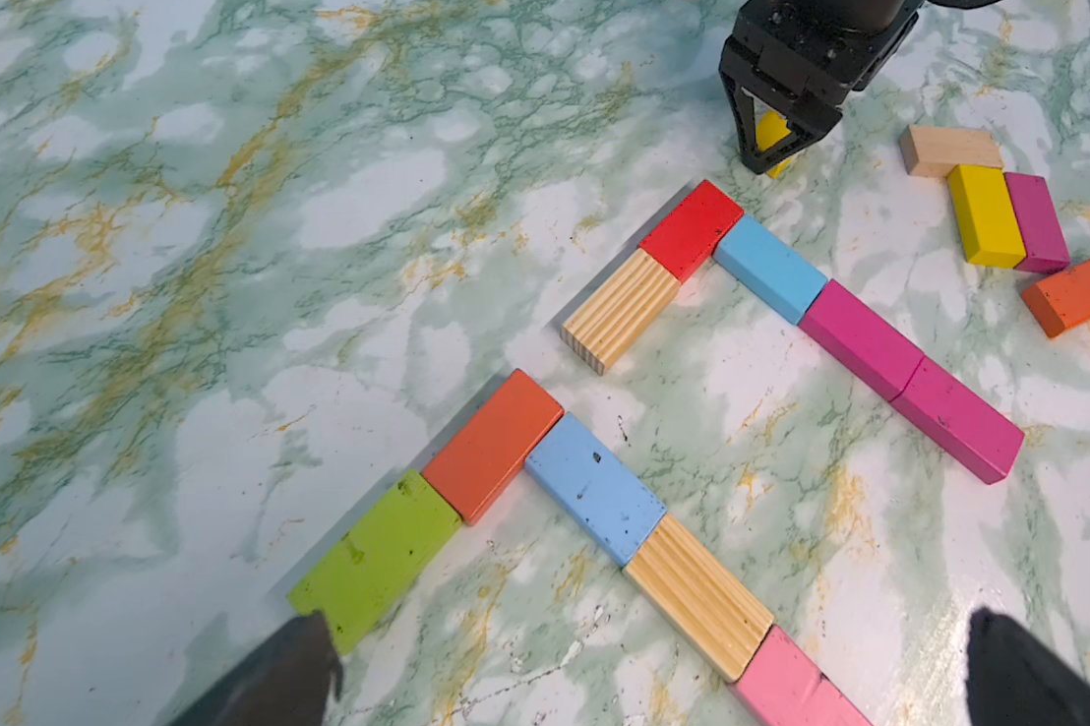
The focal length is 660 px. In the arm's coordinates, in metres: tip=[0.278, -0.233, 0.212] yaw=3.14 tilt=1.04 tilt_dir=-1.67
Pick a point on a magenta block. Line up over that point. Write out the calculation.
Magenta block: pixel (857, 334)
Spot straight below the gripper: (555, 698)
Gap right in the image ~ 0.147 m
Gap up in the image ~ 0.153 m
Image right, in the arm's axes = (cos(yaw), sin(yaw)) = (cos(3.14), sin(3.14)) = (-1.000, 0.002)
Image up, in the arm's axes = (-sin(yaw), cos(yaw)) = (-0.002, -1.000)
Move = gap right * image right + gap up * image up = 0.147 * (-1.000, 0.002) + 0.153 * (-0.002, -1.000) = (-0.147, -0.153) m
New position = tip + move = (0.278, -0.233) + (-0.147, -0.153) = (0.131, -0.386) m
Distance to move = sqrt((-0.147)**2 + (-0.153)**2) = 0.212 m
Lined up before the move (within 0.02 m)? 0.212 >= 0.02, so no
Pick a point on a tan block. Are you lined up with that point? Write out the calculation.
Tan block: pixel (713, 610)
Spot straight below the gripper: (555, 698)
Gap right in the image ~ 0.063 m
Gap up in the image ~ 0.029 m
Image right, in the arm's axes = (cos(yaw), sin(yaw)) = (cos(3.14), sin(3.14)) = (-1.000, 0.002)
Image up, in the arm's axes = (-sin(yaw), cos(yaw)) = (-0.002, -1.000)
Move = gap right * image right + gap up * image up = 0.063 * (-1.000, 0.002) + 0.029 * (-0.002, -1.000) = (-0.063, -0.029) m
New position = tip + move = (0.278, -0.233) + (-0.063, -0.029) = (0.215, -0.262) m
Distance to move = sqrt((-0.063)**2 + (-0.029)**2) = 0.069 m
Lined up (within 0.02 m)? 0.069 >= 0.02, so no
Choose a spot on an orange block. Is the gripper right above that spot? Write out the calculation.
Orange block: pixel (483, 457)
Spot straight below the gripper: (555, 698)
Gap right in the image ~ -0.037 m
Gap up in the image ~ 0.083 m
Image right, in the arm's axes = (cos(yaw), sin(yaw)) = (cos(3.14), sin(3.14)) = (-1.000, 0.002)
Image up, in the arm's axes = (-sin(yaw), cos(yaw)) = (-0.002, -1.000)
Move = gap right * image right + gap up * image up = -0.037 * (-1.000, 0.002) + 0.083 * (-0.002, -1.000) = (0.037, -0.083) m
New position = tip + move = (0.278, -0.233) + (0.037, -0.083) = (0.315, -0.316) m
Distance to move = sqrt(0.037**2 + (-0.083)**2) = 0.091 m
Lined up (within 0.02 m)? 0.091 >= 0.02, so no
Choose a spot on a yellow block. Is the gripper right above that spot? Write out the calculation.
Yellow block: pixel (982, 196)
Spot straight below the gripper: (555, 698)
Gap right in the image ~ 0.244 m
Gap up in the image ~ 0.248 m
Image right, in the arm's axes = (cos(yaw), sin(yaw)) = (cos(3.14), sin(3.14)) = (-1.000, 0.002)
Image up, in the arm's axes = (-sin(yaw), cos(yaw)) = (-0.002, -1.000)
Move = gap right * image right + gap up * image up = 0.244 * (-1.000, 0.002) + 0.248 * (-0.002, -1.000) = (-0.244, -0.248) m
New position = tip + move = (0.278, -0.233) + (-0.244, -0.248) = (0.034, -0.481) m
Distance to move = sqrt((-0.244)**2 + (-0.248)**2) = 0.348 m
Lined up (within 0.02 m)? 0.348 >= 0.02, so no
